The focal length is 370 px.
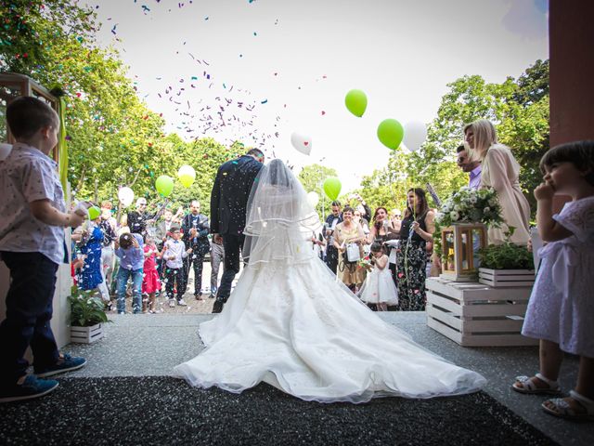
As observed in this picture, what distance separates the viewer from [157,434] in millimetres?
1783

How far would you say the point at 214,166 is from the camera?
63.2 ft

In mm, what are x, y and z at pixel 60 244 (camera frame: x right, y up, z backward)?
(-1536, -142, -2430)

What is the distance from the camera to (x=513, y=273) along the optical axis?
3.10 metres

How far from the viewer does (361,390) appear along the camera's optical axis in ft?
6.95

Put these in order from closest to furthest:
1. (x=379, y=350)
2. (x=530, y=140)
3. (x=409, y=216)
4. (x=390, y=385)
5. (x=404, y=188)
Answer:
(x=390, y=385) → (x=379, y=350) → (x=409, y=216) → (x=530, y=140) → (x=404, y=188)

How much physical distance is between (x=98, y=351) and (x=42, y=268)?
114 cm

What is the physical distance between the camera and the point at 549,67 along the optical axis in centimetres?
341

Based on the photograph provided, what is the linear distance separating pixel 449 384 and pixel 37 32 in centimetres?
1172

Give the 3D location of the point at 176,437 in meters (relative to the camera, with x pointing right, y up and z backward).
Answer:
(-0.57, -1.01, -1.76)

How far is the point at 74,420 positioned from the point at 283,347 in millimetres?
1312

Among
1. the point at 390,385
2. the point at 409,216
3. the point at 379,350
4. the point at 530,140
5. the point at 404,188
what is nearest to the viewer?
the point at 390,385

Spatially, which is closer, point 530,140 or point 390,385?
point 390,385

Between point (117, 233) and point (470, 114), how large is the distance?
18.2m

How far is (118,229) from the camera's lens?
7098 millimetres

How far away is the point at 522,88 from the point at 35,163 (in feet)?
82.3

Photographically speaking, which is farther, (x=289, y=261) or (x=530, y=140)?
(x=530, y=140)

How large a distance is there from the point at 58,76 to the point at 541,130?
64.7 feet

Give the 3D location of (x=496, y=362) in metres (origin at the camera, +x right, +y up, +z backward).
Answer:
(1.48, -1.04, -2.78)

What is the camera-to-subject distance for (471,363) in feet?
9.08

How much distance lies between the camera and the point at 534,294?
2.23 meters

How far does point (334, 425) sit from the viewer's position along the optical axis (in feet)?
6.11

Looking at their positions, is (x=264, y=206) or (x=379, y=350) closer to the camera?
(x=379, y=350)
